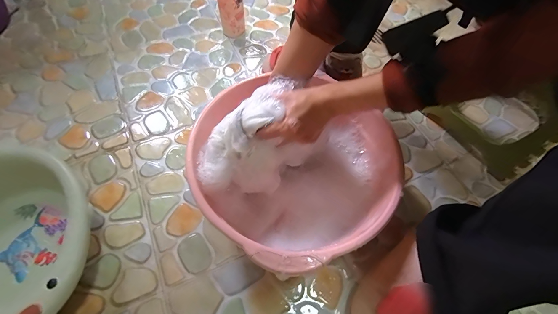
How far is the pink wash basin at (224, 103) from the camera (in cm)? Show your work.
Endpoints: (185, 175), (403, 175)
Physical size ≈ 37.7 cm
Apparent size = 403 − 185 = 218 px
Focal length ≈ 270 px
Depth = focal length × physical size / apparent size = 270 × 37.7 / 218 = 46.7 cm
